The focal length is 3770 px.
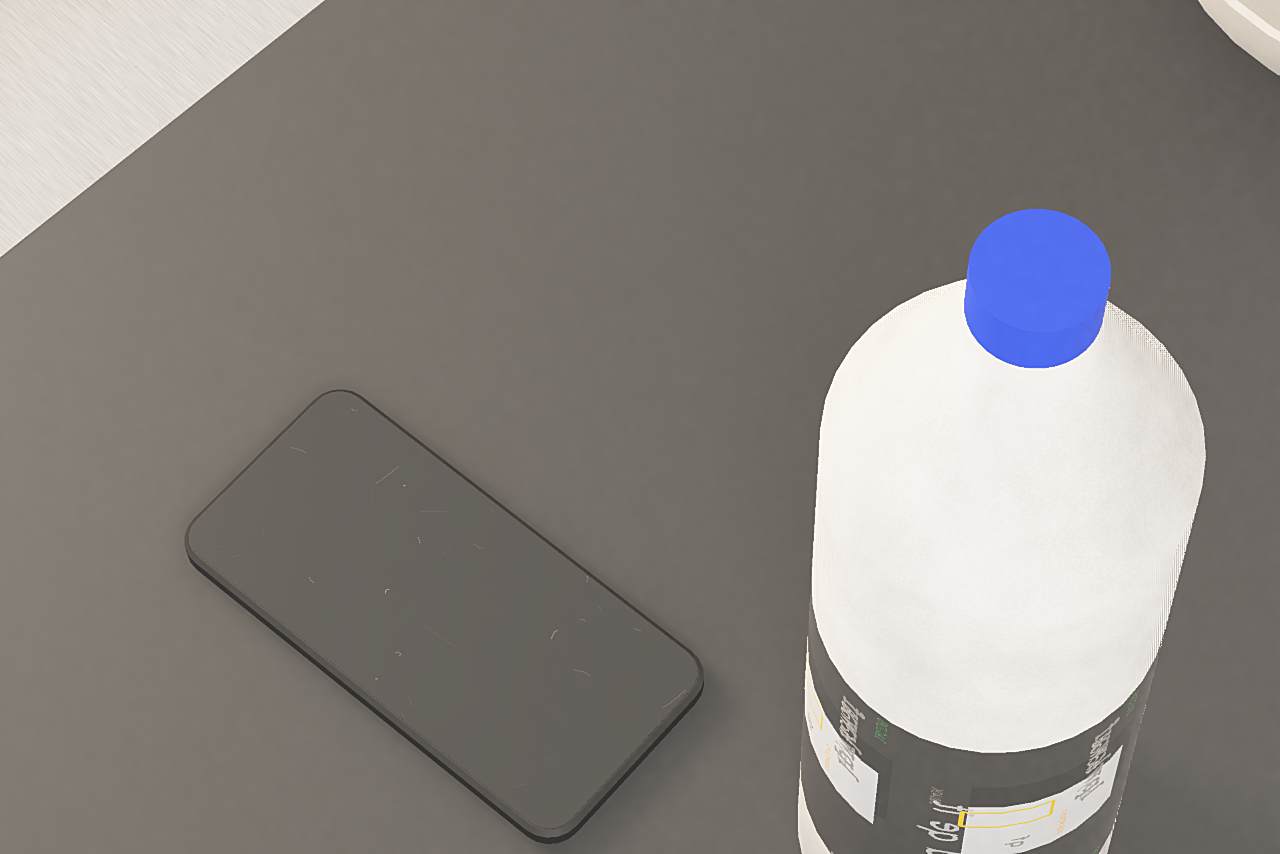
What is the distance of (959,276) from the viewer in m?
1.151

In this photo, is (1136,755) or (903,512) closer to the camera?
(903,512)

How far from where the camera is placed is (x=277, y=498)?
1.109 meters

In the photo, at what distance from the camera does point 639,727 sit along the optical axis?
3.522ft

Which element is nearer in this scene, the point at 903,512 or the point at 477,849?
the point at 903,512

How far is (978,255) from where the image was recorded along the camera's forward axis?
0.794 metres

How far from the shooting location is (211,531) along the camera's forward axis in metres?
1.105

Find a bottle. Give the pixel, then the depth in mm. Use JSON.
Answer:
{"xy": [993, 558], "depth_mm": 833}

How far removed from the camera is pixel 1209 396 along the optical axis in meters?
1.130

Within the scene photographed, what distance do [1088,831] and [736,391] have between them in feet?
0.680

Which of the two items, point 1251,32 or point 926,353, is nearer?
point 926,353

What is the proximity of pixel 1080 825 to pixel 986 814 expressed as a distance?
4.1 centimetres

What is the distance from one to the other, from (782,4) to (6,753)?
34.2 centimetres

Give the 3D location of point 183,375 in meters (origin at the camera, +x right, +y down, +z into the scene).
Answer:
(-0.138, -0.016, 1.138)

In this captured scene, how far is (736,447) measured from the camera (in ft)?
3.688

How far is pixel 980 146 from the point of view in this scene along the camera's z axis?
3.846ft

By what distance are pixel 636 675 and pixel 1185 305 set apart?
20.9 centimetres

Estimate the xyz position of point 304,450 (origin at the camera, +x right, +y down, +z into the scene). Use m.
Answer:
(-0.099, 0.007, 1.117)
